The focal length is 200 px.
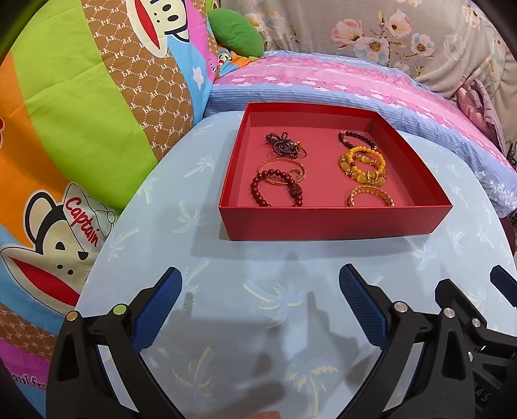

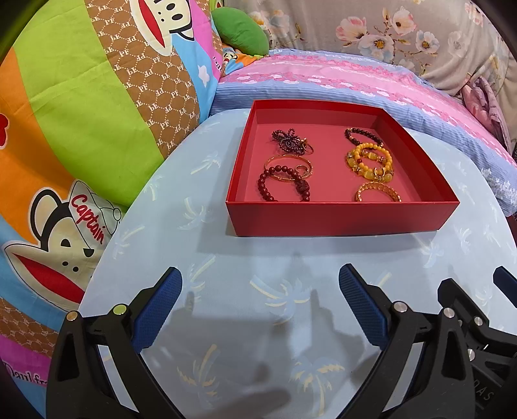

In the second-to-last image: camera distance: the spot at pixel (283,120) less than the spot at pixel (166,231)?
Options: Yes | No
No

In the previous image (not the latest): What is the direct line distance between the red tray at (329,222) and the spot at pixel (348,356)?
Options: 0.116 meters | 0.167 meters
0.116 meters

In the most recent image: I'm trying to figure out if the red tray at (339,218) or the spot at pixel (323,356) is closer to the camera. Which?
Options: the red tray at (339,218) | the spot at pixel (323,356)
the spot at pixel (323,356)

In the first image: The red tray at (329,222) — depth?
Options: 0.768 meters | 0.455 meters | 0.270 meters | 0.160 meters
0.160 meters

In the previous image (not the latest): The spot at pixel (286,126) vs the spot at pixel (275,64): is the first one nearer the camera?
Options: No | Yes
Yes

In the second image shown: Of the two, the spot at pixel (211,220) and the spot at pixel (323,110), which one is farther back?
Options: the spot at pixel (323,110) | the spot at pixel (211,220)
the spot at pixel (323,110)

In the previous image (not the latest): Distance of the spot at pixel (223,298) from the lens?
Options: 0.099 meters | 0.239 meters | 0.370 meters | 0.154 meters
0.154 meters

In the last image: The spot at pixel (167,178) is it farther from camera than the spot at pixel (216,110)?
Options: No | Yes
No

